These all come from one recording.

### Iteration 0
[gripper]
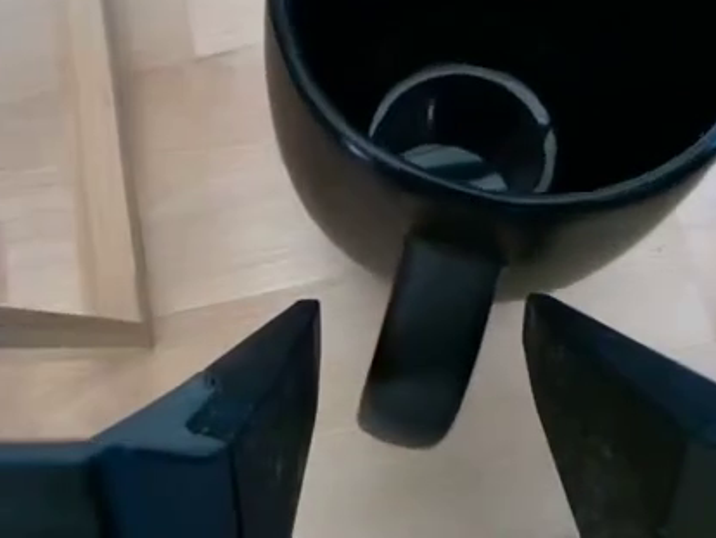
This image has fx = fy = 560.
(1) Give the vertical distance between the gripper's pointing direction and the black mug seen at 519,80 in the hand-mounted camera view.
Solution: Up 1.5 inches.
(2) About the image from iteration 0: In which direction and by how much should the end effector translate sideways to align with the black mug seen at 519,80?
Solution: Right 1.3 inches.

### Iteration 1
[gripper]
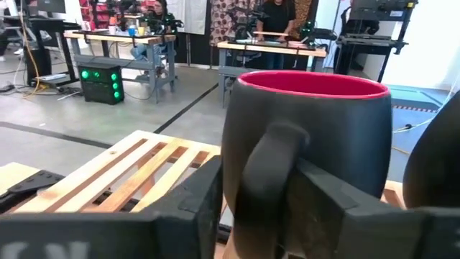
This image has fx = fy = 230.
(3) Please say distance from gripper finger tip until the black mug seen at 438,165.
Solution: About 5.3 inches.
